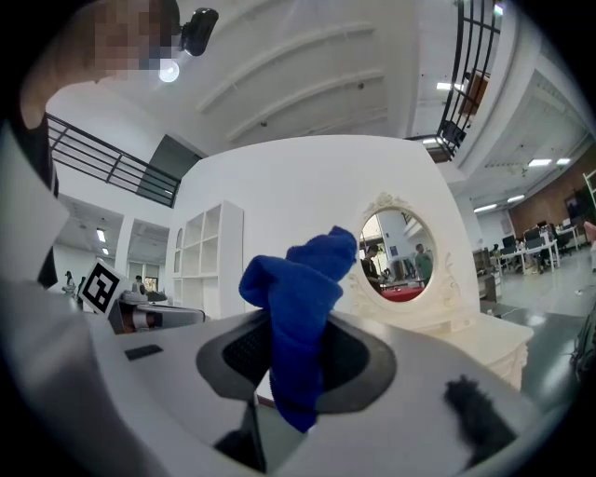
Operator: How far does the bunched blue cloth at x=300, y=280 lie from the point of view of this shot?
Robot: I'd estimate 0.09 metres.
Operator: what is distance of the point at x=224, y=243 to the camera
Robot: Somewhere near 1.04 metres.
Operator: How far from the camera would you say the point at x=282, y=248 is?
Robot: It's about 1.05 metres away.
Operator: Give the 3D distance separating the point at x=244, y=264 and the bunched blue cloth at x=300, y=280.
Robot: That's roughly 1.21 metres.
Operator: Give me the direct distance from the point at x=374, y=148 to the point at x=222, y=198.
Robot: Roughly 1.68 metres in a straight line.
